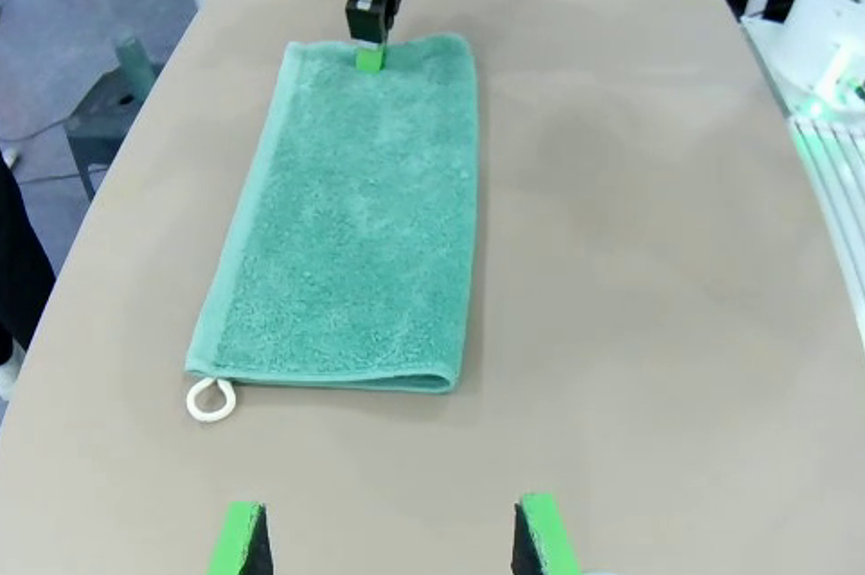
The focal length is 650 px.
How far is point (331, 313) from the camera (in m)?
0.415
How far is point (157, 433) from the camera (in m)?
0.385
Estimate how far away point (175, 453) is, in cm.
37.8
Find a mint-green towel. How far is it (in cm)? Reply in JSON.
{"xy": [340, 290], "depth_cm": 42.2}
